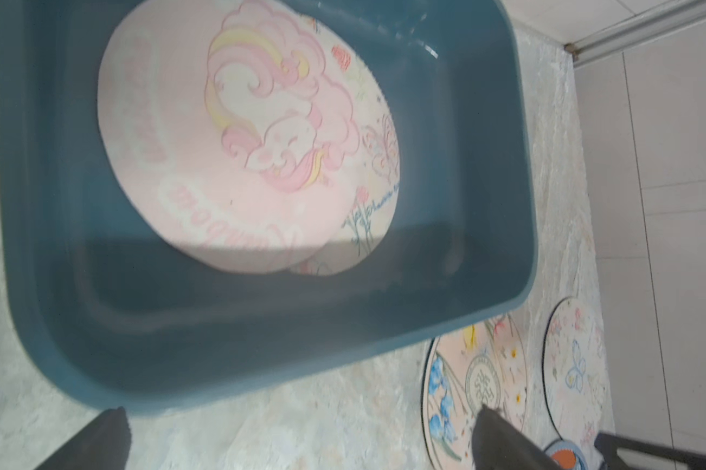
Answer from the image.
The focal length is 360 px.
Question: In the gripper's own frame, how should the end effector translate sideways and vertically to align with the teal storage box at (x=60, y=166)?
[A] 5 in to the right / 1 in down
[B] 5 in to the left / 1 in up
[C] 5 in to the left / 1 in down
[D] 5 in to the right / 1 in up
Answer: [B]

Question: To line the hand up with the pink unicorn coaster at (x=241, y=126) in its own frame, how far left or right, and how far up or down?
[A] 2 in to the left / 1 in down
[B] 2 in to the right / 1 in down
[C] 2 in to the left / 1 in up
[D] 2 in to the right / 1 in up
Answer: [C]

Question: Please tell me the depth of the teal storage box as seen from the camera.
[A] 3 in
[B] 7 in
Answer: [B]

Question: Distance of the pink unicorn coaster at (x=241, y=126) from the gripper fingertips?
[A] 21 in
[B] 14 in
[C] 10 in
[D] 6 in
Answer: [D]

